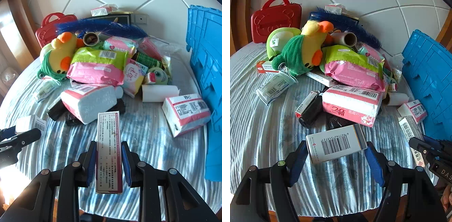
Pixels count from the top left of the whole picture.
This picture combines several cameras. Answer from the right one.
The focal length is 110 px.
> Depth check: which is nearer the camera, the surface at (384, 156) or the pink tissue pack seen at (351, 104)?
the surface at (384, 156)
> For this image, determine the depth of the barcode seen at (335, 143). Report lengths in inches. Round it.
4 in
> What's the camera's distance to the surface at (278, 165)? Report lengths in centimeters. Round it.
7 cm
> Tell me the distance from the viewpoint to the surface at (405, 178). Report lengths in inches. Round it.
2 in
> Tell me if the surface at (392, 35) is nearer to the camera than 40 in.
yes
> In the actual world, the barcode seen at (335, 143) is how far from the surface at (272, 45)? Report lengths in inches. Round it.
12 in
